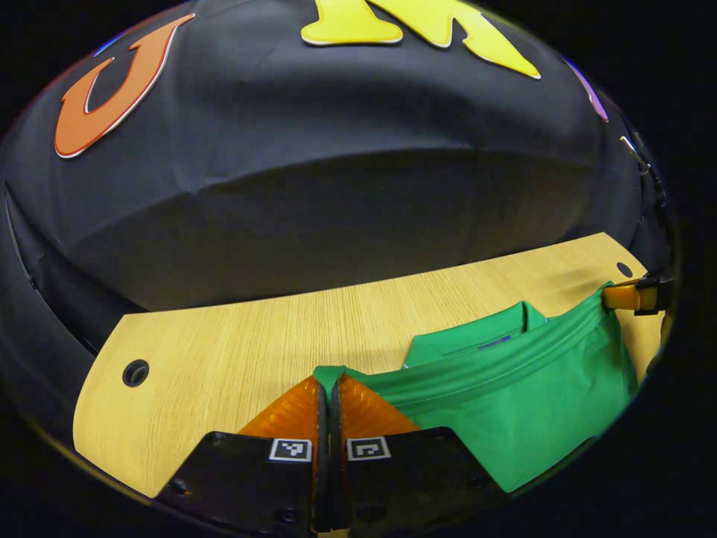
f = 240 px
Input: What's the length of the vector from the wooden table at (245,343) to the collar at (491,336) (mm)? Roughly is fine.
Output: 273 millimetres
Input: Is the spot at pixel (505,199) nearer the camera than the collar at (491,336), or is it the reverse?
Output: The collar at (491,336)
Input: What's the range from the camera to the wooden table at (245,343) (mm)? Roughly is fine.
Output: 244 millimetres
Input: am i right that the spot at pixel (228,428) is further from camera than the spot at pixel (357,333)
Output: No
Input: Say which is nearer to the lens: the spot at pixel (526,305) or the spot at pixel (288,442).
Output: The spot at pixel (288,442)
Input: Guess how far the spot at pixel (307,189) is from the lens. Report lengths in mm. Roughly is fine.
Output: 212 millimetres
